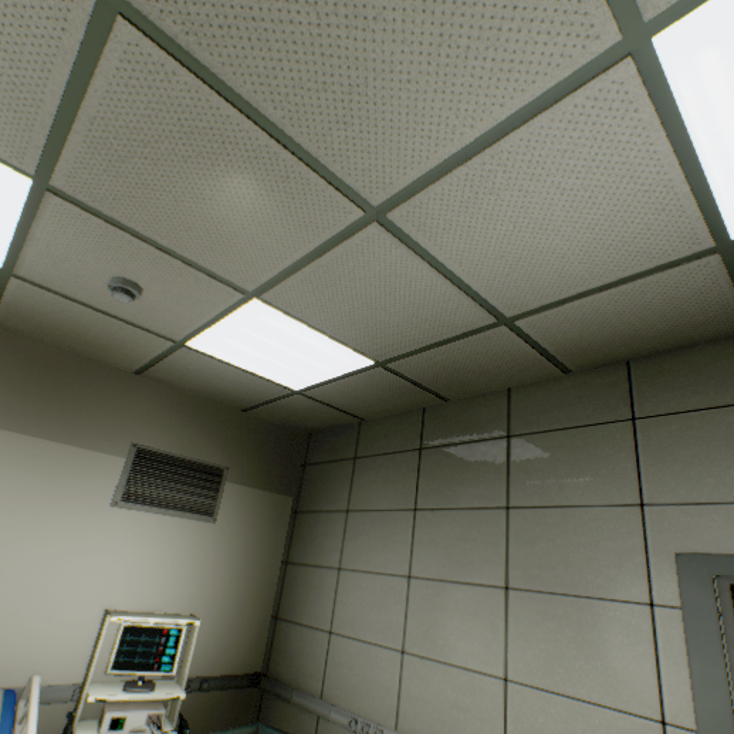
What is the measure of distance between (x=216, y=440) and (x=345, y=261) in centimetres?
278

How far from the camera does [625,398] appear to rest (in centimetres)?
261

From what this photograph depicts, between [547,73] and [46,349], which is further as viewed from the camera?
[46,349]

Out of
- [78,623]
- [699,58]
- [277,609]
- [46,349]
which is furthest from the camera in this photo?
[277,609]

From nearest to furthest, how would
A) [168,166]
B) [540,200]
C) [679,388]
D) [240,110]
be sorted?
1. [240,110]
2. [540,200]
3. [168,166]
4. [679,388]

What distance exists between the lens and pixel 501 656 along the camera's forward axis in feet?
8.37

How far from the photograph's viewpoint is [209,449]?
4.28 meters

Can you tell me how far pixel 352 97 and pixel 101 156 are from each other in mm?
1043

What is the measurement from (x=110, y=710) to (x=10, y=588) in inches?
43.0

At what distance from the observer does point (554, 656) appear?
92.4 inches

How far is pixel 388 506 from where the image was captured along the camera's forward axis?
369cm

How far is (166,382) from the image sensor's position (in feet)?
13.4

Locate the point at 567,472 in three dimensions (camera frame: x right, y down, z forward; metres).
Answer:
(1.23, 0.65, 2.69)

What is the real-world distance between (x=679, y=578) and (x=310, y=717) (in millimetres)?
2948

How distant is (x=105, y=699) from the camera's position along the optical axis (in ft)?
8.85

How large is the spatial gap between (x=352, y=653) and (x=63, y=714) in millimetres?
2010

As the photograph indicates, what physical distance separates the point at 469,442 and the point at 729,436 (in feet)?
5.21

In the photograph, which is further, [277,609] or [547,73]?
[277,609]

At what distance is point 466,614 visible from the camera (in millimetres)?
2819

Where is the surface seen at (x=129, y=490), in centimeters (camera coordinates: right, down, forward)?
(-191, 101, 375)

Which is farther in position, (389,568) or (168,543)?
(168,543)

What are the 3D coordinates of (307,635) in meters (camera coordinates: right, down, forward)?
(-0.50, 2.31, 3.81)

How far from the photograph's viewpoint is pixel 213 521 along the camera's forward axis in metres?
4.13
